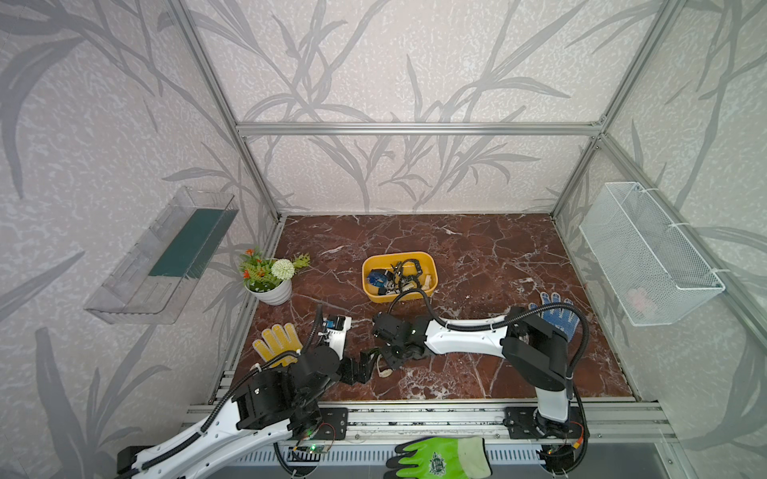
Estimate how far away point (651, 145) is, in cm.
80.2
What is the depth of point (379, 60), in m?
0.831
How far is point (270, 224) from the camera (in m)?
1.252
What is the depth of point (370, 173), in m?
1.126
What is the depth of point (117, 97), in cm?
58.5
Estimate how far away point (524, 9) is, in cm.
74.2
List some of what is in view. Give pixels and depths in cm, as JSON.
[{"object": "blue translucent watch", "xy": [378, 278], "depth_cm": 97.4}, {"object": "aluminium frame post", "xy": [191, 33], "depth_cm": 74.7}, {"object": "potted artificial flower plant", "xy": [270, 282], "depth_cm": 90.1}, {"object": "green work glove", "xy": [415, 458], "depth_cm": 69.2}, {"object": "horizontal aluminium frame bar", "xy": [243, 129], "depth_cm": 94.7}, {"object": "white wire mesh basket", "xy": [645, 275], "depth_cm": 79.9}]
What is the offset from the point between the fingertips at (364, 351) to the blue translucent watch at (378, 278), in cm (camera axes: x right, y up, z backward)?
1.6, 15.1, -24.5
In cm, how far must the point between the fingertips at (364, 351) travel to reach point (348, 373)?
10.6
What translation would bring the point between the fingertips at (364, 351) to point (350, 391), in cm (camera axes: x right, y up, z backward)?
-4.6, -13.9, -7.6
